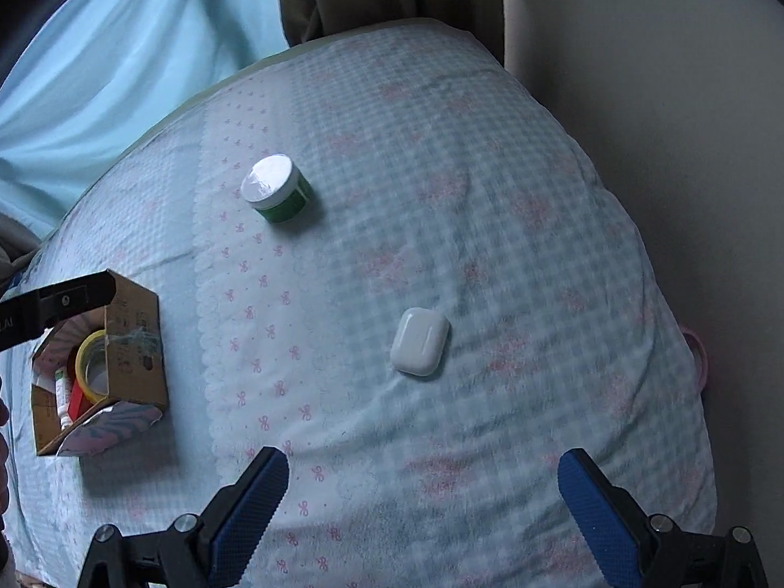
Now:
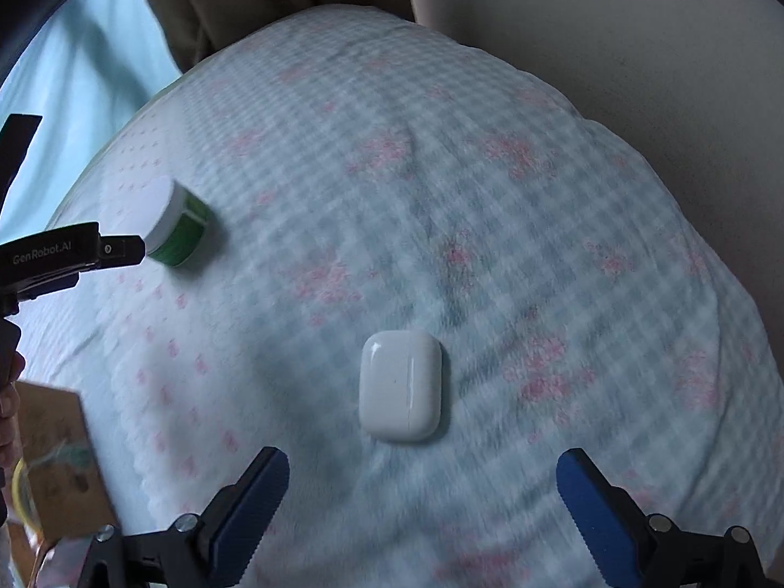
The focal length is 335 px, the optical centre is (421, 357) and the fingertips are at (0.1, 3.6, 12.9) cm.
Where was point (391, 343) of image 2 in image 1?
[420, 316]
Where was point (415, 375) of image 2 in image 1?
[429, 338]
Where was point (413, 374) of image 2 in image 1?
[428, 337]
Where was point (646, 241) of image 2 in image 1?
[608, 293]
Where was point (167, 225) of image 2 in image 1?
[282, 194]
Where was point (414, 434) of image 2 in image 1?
[419, 372]
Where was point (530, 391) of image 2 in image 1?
[495, 366]
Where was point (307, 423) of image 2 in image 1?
[353, 351]
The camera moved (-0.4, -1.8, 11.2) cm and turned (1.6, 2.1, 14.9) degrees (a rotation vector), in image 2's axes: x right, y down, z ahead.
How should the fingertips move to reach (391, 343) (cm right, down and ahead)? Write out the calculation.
In image 1: (420, 316)
Lens distortion: too large to triangulate
Depth by eye ≈ 16.9 cm
Right of the camera = (x - centre x) · depth / focal length = (391 - 421) · 16.9 / 335 = -1.5 cm
Down from the camera = (y - centre y) · depth / focal length = (343 - 357) · 16.9 / 335 = -0.7 cm
Offset = (right, down, depth) - fingertips = (-1.5, -0.7, 16.9) - (0.1, 3.6, 12.9) = (-1.6, -4.3, 4.0) cm
Is that point where the fingertips would close? no
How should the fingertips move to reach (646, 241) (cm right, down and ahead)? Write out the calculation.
In image 1: (608, 293)
Lens distortion: too large to triangulate
Depth by eye ≈ 17.9 cm
Right of the camera ≈ 15.3 cm
Down from the camera ≈ -7.9 cm
Offset = (right, down, depth) - fingertips = (15.3, -7.9, 17.9) - (0.1, 3.6, 12.9) = (15.2, -11.5, 5.0) cm
Is that point where the fingertips would close? no
